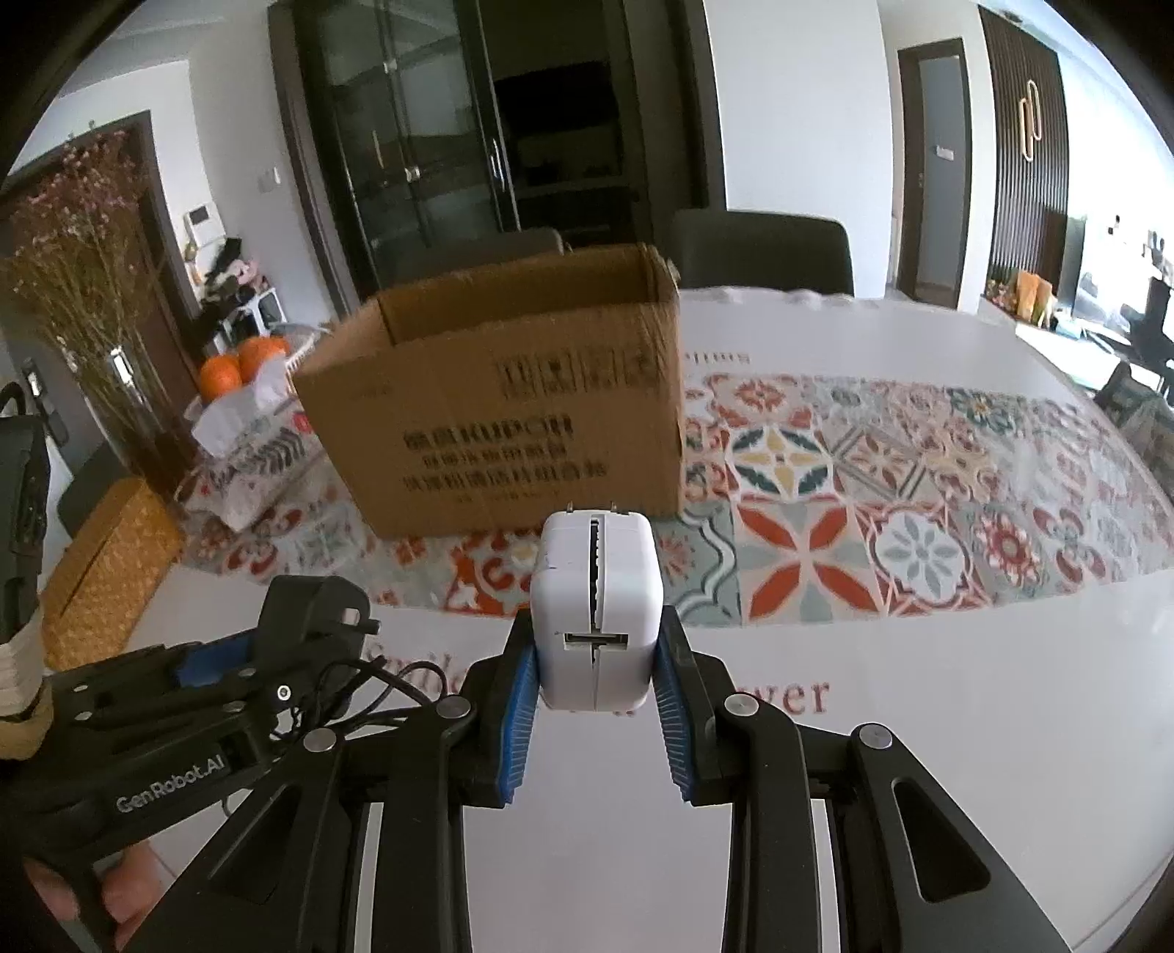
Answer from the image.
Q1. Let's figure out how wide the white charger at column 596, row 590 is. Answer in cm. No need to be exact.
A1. 3 cm

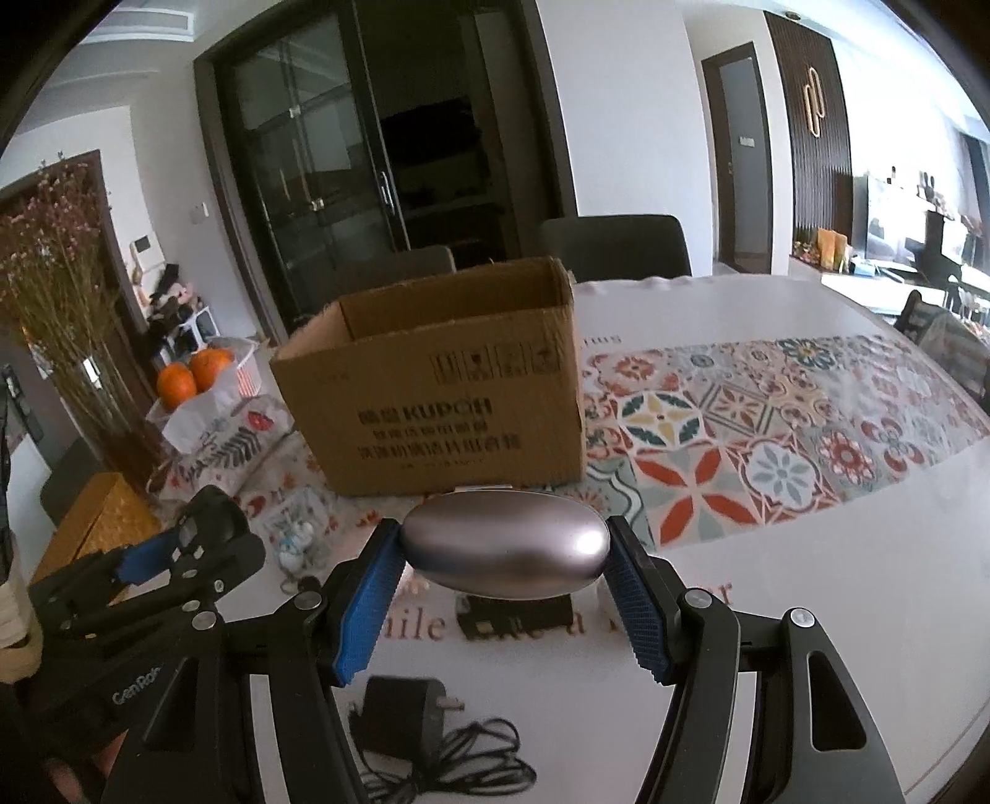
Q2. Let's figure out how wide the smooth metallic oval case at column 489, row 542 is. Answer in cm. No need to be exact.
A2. 3 cm

